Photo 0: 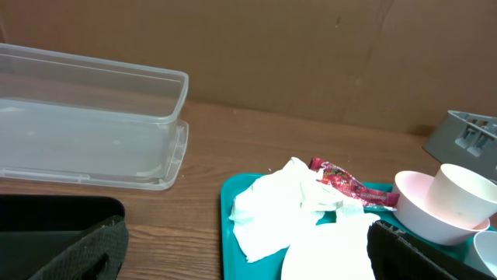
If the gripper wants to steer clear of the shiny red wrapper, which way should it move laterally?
left
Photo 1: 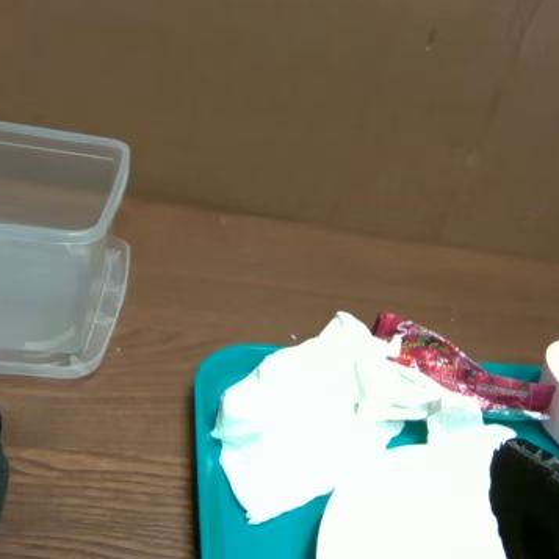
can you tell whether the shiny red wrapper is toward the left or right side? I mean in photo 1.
right
